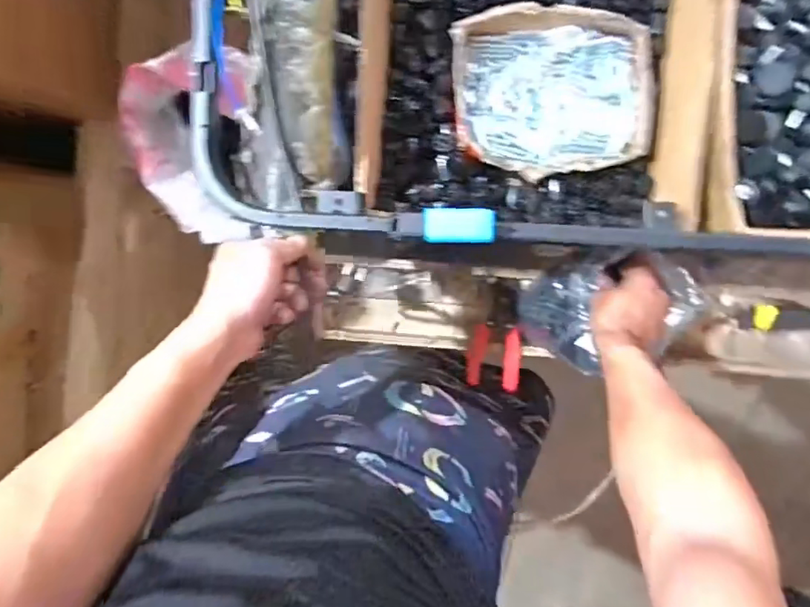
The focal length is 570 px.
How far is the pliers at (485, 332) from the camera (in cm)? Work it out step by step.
Edges: (514, 286), (505, 392)
True size across the line of sight ≈ 15.0 cm
Apparent size = √((514 − 505)² + (392 − 286)²) = 106 px
Depth = focal length × true size / apparent size = 570 × 15.0 / 106 = 80.7 cm
